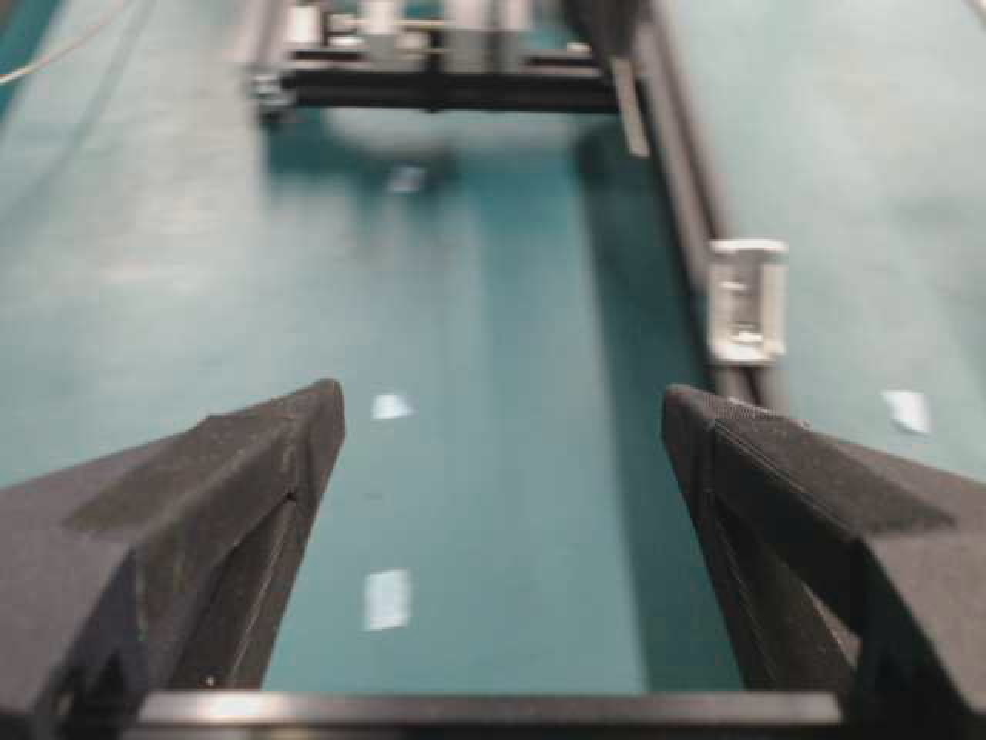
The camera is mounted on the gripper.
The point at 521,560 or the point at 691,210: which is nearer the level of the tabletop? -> point at 521,560
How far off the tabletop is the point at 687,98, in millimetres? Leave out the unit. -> 34
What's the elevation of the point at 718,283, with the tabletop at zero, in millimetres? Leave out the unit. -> 52
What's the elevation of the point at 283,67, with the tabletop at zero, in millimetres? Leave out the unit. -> 34
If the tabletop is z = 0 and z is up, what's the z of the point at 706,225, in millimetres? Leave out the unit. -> 35
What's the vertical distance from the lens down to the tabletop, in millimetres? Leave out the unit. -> 255
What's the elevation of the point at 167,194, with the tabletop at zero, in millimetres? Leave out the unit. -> 0
